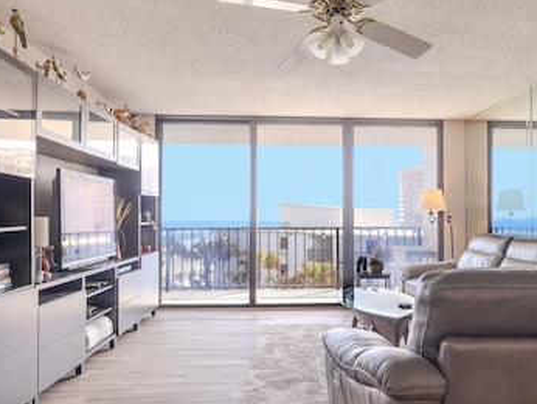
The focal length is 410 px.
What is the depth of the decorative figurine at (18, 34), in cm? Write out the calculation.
Endpoints: (12, 9), (18, 56)
Real size ≈ 26.1 cm
Size in the image = √((18 - 12)² + (56 - 9)²) = 47 px
Depth = focal length · real size / size in the image = 410 · 26.1 / 47 = 227.7 cm
